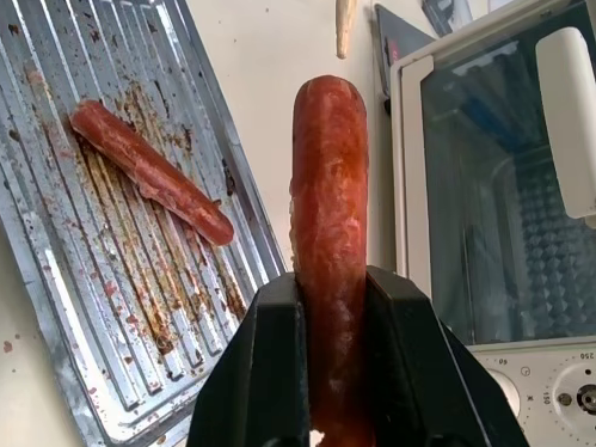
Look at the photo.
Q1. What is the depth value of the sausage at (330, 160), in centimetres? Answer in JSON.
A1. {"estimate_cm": 9.2}

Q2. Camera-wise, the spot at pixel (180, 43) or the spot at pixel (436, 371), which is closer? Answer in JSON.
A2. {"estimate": "spot at pixel (436, 371)"}

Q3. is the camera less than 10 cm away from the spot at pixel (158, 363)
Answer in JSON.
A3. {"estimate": false}

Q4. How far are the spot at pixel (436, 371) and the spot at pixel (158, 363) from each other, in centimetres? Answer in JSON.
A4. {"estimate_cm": 17.8}

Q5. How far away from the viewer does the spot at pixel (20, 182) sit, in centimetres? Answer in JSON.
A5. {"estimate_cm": 18.6}

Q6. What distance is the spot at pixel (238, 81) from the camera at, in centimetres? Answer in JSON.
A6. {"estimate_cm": 29.8}

